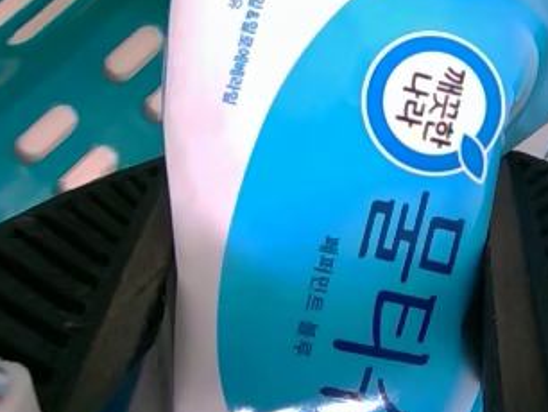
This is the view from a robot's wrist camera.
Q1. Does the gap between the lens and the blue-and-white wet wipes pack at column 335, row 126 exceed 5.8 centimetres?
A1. yes

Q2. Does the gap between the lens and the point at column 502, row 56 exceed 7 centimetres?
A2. yes

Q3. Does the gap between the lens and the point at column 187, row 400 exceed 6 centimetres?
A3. yes

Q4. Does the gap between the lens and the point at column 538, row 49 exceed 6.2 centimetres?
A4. yes

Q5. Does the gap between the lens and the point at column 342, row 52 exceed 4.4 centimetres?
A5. yes

